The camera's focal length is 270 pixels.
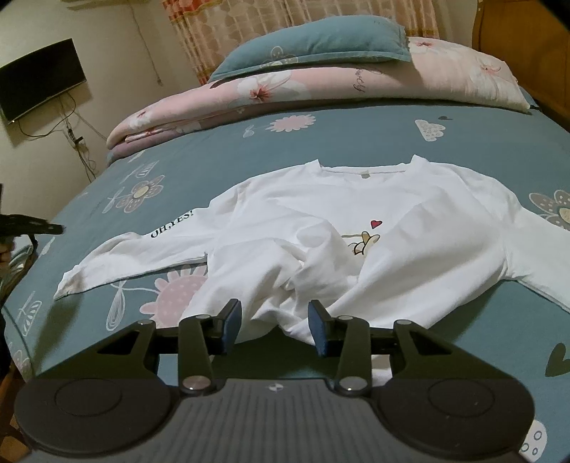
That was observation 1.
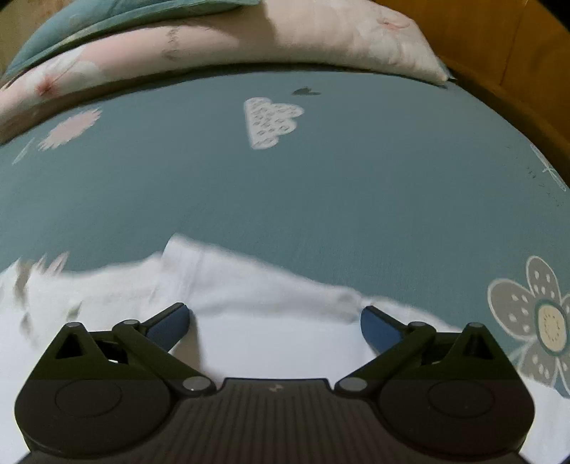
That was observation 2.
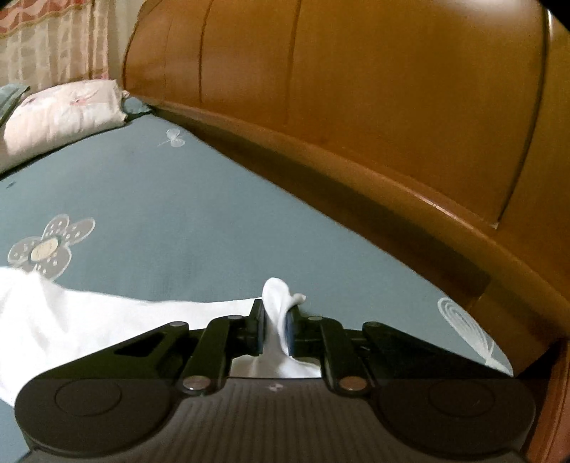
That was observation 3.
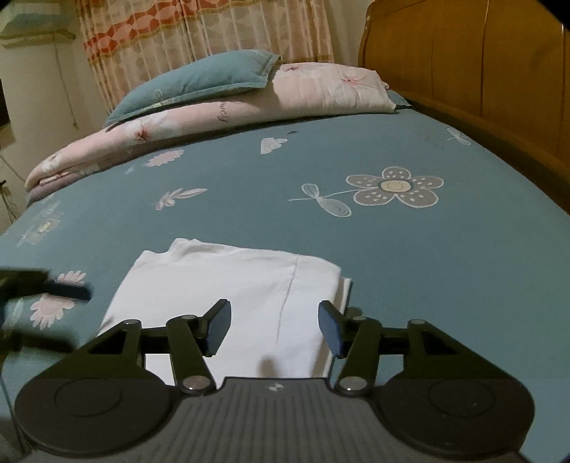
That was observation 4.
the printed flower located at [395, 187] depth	15 inches
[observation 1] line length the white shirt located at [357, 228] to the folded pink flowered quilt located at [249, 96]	28 inches
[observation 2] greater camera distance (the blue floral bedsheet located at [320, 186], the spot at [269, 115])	the spot at [269, 115]
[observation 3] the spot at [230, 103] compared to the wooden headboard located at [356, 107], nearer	the wooden headboard located at [356, 107]
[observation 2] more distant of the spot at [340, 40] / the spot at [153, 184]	the spot at [340, 40]
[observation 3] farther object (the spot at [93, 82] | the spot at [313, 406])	the spot at [93, 82]
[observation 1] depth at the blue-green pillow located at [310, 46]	26 inches
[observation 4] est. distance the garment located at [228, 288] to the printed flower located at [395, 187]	12 inches
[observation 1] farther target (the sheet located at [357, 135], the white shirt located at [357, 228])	the sheet
